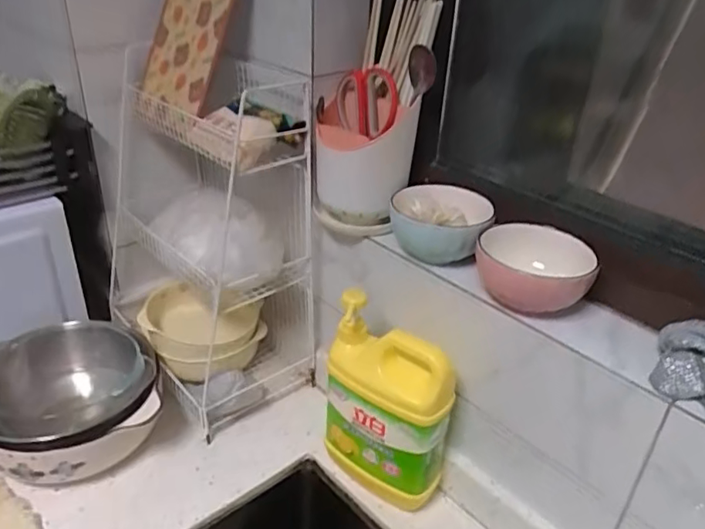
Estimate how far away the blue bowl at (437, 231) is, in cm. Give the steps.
Endpoints: (389, 217), (494, 217)
Actual span ≈ 11.9 cm
Apparent span = 494 - 389 = 105 px
Focal length ≈ 590 px
Distance = focal length · actual span / apparent span = 590 · 11.9 / 105 = 66.9 cm
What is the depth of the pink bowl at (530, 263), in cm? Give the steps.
Endpoints: (476, 267), (600, 267)
Actual span ≈ 12.3 cm
Apparent span = 600 - 476 = 124 px
Distance = focal length · actual span / apparent span = 590 · 12.3 / 124 = 58.5 cm
